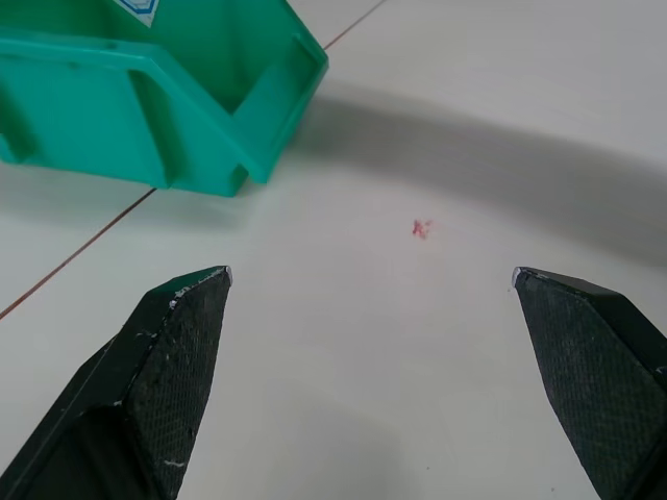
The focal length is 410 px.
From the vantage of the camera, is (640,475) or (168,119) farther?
(168,119)

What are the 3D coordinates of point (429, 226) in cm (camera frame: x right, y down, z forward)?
(4.7, -1.2, 20.3)

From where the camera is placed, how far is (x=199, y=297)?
0.08m

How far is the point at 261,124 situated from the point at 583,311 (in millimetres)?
166

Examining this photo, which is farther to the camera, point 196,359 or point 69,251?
point 69,251

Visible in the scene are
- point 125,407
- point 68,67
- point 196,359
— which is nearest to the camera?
point 125,407

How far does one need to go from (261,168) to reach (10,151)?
13.3 centimetres

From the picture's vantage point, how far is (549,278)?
9.1cm

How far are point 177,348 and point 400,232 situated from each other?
14.6 centimetres

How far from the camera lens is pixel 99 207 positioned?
21.3 centimetres

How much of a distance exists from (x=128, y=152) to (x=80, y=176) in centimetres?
5.3

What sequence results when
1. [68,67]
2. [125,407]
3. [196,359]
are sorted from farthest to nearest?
1. [68,67]
2. [196,359]
3. [125,407]

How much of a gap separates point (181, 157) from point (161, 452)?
16.0cm

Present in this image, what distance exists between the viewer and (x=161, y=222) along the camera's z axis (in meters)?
0.20

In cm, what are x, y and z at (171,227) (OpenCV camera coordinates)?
(-8.0, -1.2, 20.3)

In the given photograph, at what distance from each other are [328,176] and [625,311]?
0.17 m

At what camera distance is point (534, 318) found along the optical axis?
95 millimetres

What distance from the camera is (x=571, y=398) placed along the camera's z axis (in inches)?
3.18

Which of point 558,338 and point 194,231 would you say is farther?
point 194,231

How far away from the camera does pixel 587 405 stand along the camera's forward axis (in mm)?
76

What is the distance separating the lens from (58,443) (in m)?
0.05

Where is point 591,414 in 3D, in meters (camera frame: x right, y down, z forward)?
(0.047, 0.030, 0.075)

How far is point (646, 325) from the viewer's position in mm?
69
